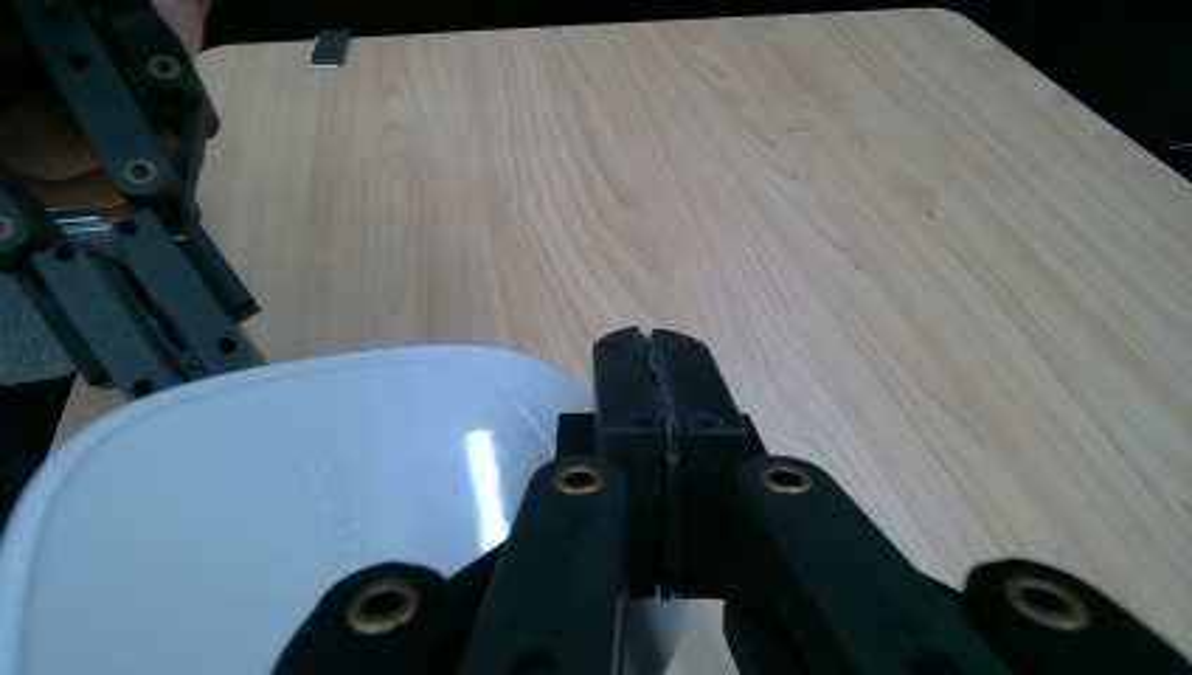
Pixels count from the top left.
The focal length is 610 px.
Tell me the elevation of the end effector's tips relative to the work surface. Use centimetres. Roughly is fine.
12 cm
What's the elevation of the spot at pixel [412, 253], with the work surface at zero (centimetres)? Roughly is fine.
0 cm
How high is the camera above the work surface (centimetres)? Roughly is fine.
21 cm
